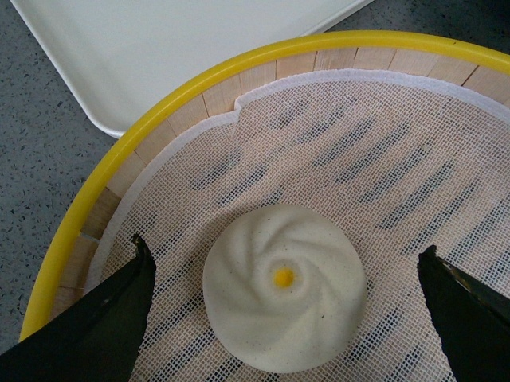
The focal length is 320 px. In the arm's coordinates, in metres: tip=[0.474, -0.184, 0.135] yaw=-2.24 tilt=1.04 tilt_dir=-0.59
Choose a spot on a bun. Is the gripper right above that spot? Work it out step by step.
Bun: pixel (283, 298)
Spot straight below the gripper: (282, 262)
Error right in the image: about 0.000 m
Error up in the image: about -0.011 m
Image right, in the arm's axes = (cos(yaw), sin(yaw)) = (cos(-2.24), sin(-2.24)) = (-0.620, -0.784)
Image up, in the arm's axes = (-sin(yaw), cos(yaw)) = (0.784, -0.620)
Move = error right * image right + error up * image up = 0.000 * (-0.620, -0.784) + (-0.011) * (0.784, -0.620) = (-0.009, 0.007) m
New position = tip + move = (0.474, -0.184) + (-0.009, 0.007) = (0.465, -0.177) m
Distance to move = sqrt((-0.009)^2 + 0.007^2) = 0.011 m
Lined up (within 0.02 m)? 0.011 < 0.02, so yes
